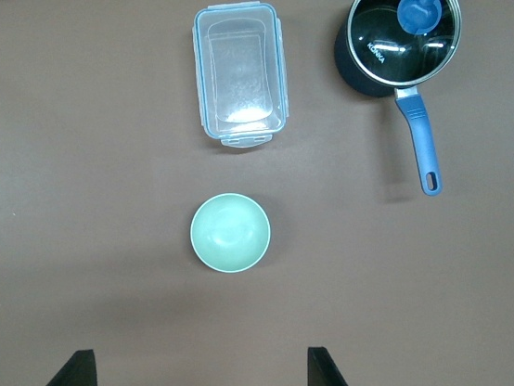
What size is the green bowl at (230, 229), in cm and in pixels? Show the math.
True size ≈ 14.0 cm
Opposite edges: (190, 232), (270, 232)
Size in the image = 270 - 190 = 80 px
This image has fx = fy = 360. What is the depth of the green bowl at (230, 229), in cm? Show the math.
Depth = focal length · true size / size in the image = 360 · 14.0 / 80 = 63.0 cm
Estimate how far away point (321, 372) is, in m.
0.125
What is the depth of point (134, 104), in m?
0.639
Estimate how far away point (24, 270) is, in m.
0.671
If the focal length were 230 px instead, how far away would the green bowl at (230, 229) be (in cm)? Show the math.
Depth = focal length · true size / size in the image = 230 · 14.0 / 80 = 40.2 cm
